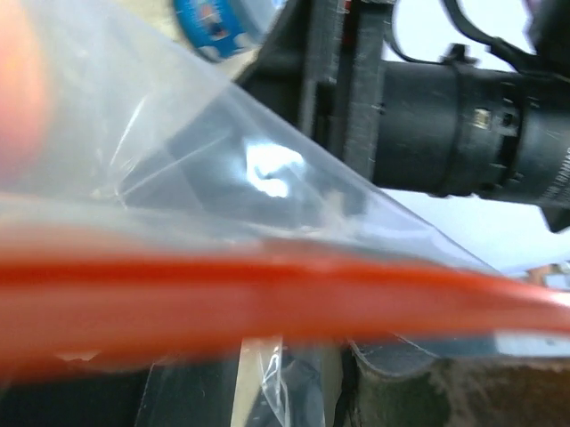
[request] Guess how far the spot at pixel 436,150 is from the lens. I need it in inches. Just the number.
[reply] 5.9
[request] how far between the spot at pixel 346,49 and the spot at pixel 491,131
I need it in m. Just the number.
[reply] 0.064
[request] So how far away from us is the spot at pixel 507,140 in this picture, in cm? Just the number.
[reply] 14.7
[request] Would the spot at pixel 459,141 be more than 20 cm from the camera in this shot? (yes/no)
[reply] no
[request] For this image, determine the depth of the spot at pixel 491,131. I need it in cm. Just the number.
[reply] 14.6
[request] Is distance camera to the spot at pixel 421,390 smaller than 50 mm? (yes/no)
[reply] yes
